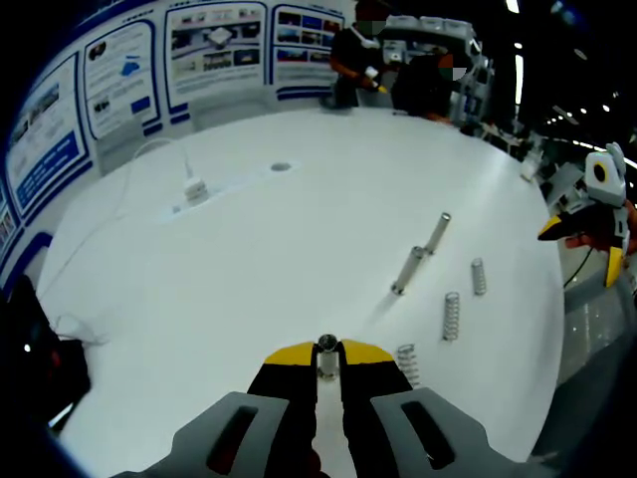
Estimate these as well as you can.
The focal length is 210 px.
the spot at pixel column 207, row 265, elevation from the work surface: 0 mm.
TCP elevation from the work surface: 51 mm.
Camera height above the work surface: 174 mm.
